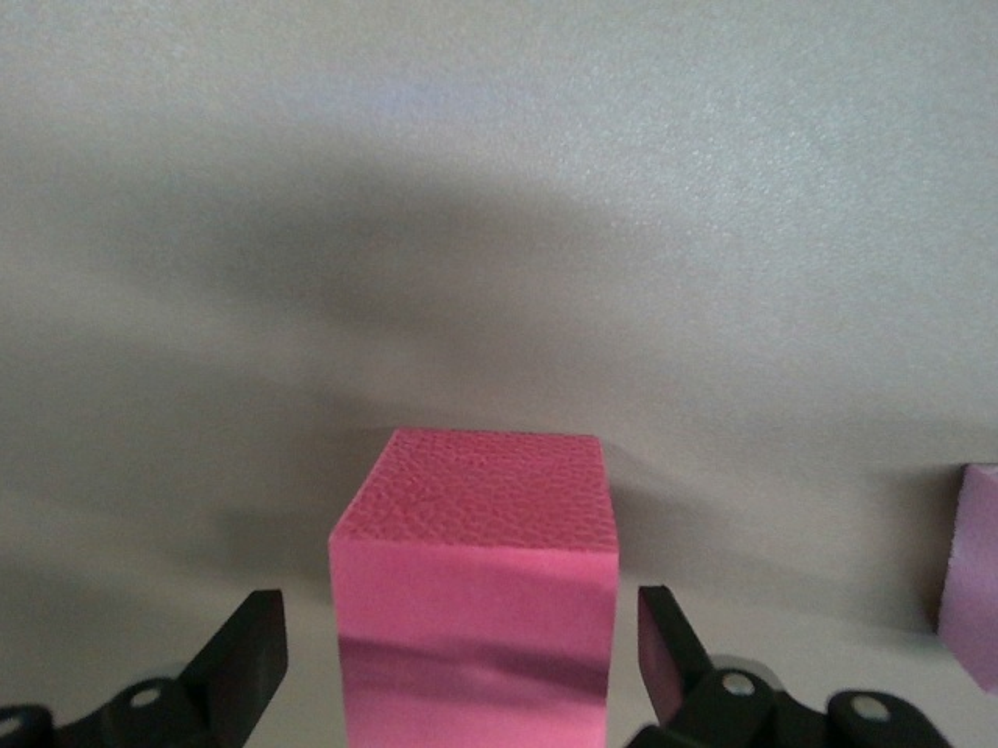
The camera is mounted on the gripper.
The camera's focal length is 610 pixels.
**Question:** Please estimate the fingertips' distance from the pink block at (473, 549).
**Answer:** 0.06 m

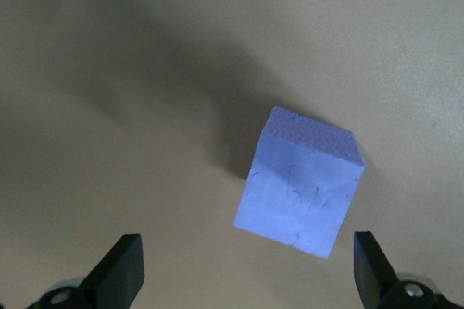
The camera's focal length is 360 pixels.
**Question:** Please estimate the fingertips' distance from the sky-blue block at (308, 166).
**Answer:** 0.05 m

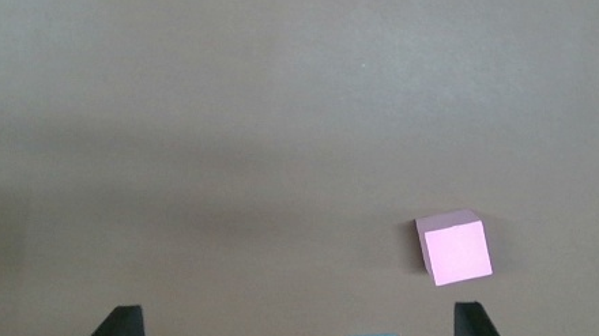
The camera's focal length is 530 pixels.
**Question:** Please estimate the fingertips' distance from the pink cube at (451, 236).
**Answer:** 0.41 m

